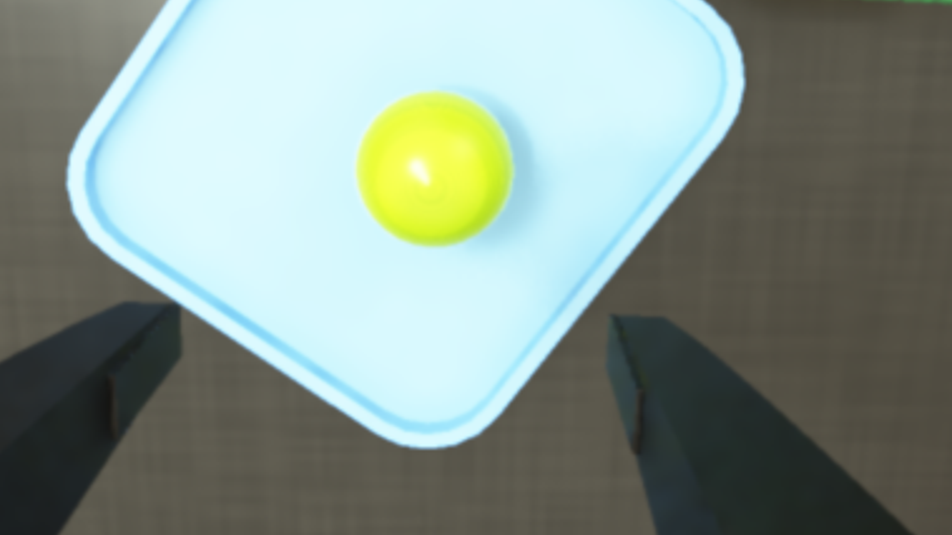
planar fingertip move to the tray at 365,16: left 2.2 centimetres, up 3.3 centimetres
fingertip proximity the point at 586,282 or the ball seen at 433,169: the ball seen at 433,169
